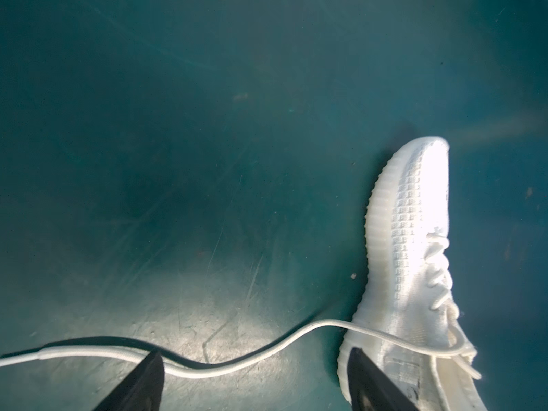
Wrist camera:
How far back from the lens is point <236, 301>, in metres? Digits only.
0.165
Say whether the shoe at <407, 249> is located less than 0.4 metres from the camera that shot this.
yes
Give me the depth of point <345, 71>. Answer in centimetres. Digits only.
21.3
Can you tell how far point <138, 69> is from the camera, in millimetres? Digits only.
137
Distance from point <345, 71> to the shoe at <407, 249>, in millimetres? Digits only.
149
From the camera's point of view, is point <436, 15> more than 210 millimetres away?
yes
